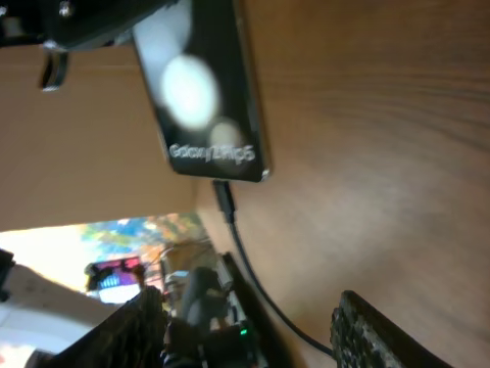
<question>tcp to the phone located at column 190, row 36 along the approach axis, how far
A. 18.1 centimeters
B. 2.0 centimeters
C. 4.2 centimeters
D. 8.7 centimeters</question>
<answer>D</answer>
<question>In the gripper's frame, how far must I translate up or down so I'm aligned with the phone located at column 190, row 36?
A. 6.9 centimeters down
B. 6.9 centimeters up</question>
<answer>B</answer>
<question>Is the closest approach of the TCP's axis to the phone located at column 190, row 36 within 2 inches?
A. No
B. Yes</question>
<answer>A</answer>
